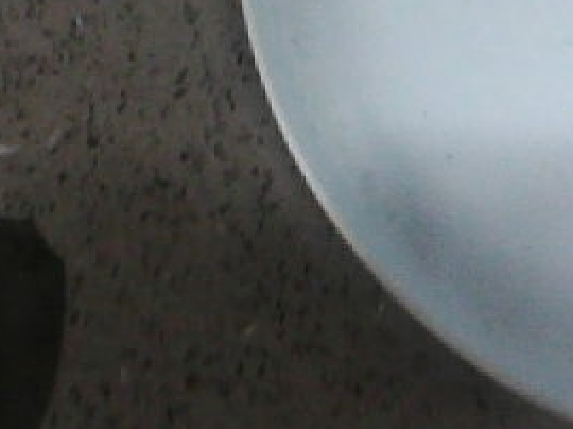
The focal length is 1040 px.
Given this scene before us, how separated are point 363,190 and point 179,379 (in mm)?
47

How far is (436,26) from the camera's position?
0.206 m

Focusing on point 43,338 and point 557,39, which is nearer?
point 43,338

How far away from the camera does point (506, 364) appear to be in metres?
0.187

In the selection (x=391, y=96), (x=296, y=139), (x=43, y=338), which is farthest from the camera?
(x=391, y=96)

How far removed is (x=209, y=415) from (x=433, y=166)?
6.2 cm

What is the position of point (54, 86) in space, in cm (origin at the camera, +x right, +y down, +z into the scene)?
(-4.4, -2.4, 19.9)

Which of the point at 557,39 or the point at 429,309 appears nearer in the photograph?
the point at 429,309

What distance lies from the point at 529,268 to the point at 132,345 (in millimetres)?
76

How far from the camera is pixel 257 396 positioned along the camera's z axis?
0.196 m

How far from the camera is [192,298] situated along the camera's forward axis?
0.197 meters

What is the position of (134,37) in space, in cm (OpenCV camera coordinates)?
(-2.9, -3.4, 20.1)

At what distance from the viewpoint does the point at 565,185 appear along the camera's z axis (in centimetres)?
20.5

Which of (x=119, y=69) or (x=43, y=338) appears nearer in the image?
(x=43, y=338)

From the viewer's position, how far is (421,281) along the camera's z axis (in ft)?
0.627

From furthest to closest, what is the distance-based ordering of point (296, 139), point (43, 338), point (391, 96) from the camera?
point (391, 96) → point (296, 139) → point (43, 338)

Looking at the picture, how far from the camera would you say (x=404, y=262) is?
191 mm

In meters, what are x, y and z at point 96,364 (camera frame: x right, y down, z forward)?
(-0.033, 0.026, 0.194)

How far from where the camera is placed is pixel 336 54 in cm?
20.1

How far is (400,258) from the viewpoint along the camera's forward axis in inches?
7.53

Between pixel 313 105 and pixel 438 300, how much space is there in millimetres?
42

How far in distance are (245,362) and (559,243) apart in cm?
6.4
